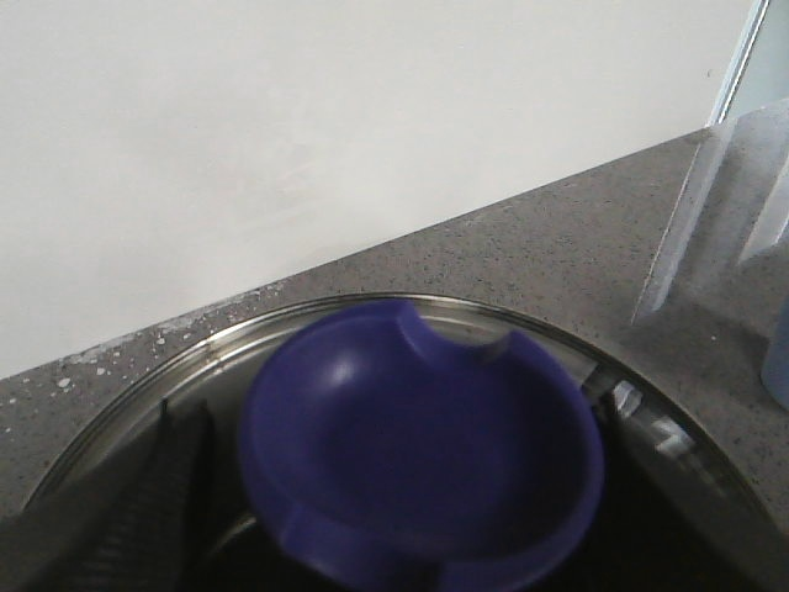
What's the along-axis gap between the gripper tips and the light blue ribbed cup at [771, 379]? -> 23cm
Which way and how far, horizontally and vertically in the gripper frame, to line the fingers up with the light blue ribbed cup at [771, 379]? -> 24cm right, 12cm down
